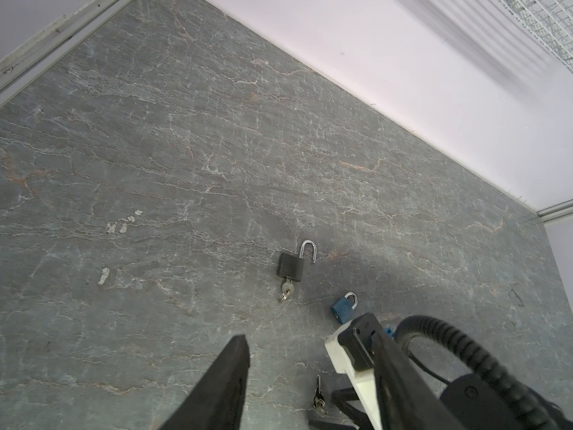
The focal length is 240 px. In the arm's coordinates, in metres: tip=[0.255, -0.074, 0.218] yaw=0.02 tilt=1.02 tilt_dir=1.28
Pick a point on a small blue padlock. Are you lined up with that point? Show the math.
Small blue padlock: at (343, 308)
Going straight down, the gripper lands at: (217, 349)
Offset right in the image ≈ 0.154 m
Offset up in the image ≈ 0.046 m
Image right, in the arm's axes = (cos(yaw), sin(yaw)) = (cos(0.02), sin(0.02)) = (1.000, 0.020)
Image up, in the arm's axes = (-sin(yaw), cos(yaw)) = (-0.020, 1.000)
Move = offset right · image right + offset up · image up = 0.154 · (1.000, 0.020) + 0.046 · (-0.020, 1.000) = (0.153, 0.049) m
New position = tip + move = (0.255, -0.074) + (0.153, 0.049) = (0.408, -0.025) m
Distance to move = √(0.153² + 0.049²) = 0.161 m
Lined up (within 0.02 m)? 0.161 ≥ 0.02, so no
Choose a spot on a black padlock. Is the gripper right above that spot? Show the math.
Black padlock: at (291, 264)
Going straight down, the gripper lands at: (217, 349)
Offset right in the image ≈ 0.077 m
Offset up in the image ≈ 0.092 m
Image right, in the arm's axes = (cos(yaw), sin(yaw)) = (cos(0.02), sin(0.02)) = (1.000, 0.020)
Image up, in the arm's axes = (-sin(yaw), cos(yaw)) = (-0.020, 1.000)
Move = offset right · image right + offset up · image up = 0.077 · (1.000, 0.020) + 0.092 · (-0.020, 1.000) = (0.075, 0.094) m
New position = tip + move = (0.255, -0.074) + (0.075, 0.094) = (0.330, 0.020) m
Distance to move = √(0.075² + 0.094²) = 0.120 m
Lined up (within 0.02 m)? 0.120 ≥ 0.02, so no
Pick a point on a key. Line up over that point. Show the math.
Key: at (319, 402)
Going straight down, the gripper lands at: (217, 349)
Offset right in the image ≈ 0.121 m
Offset up in the image ≈ -0.051 m
Image right, in the arm's axes = (cos(yaw), sin(yaw)) = (cos(0.02), sin(0.02)) = (1.000, 0.020)
Image up, in the arm's axes = (-sin(yaw), cos(yaw)) = (-0.020, 1.000)
Move = offset right · image right + offset up · image up = 0.121 · (1.000, 0.020) + (-0.051) · (-0.020, 1.000) = (0.122, -0.049) m
New position = tip + move = (0.255, -0.074) + (0.122, -0.049) = (0.377, -0.123) m
Distance to move = √(0.122² + (-0.049)²) = 0.131 m
Lined up already (within 0.02 m)? 0.131 ≥ 0.02, so no
